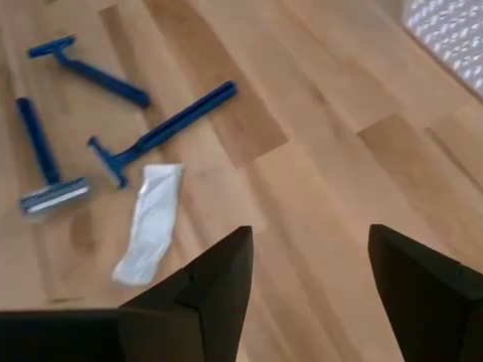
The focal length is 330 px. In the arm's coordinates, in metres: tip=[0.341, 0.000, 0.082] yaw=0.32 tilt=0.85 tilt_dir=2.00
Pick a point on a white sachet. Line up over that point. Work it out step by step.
White sachet: pixel (148, 223)
Where the gripper would land: (321, 286)
Error right in the picture ~ -0.112 m
Error up in the picture ~ 0.040 m
Picture right, in the arm's axes = (cos(yaw), sin(yaw)) = (cos(0.32), sin(0.32)) = (0.949, 0.315)
Picture up, in the arm's axes = (-sin(yaw), cos(yaw)) = (-0.315, 0.949)
Move = error right * picture right + error up * picture up = -0.112 * (0.949, 0.315) + 0.040 * (-0.315, 0.949) = (-0.119, 0.003) m
Goal = tip + move = (0.341, 0.000) + (-0.119, 0.003) = (0.222, 0.003) m
Length of the move = sqrt((-0.119)**2 + 0.003**2) = 0.119 m
Lined up before moving (within 0.02 m)? 0.119 >= 0.02, so no
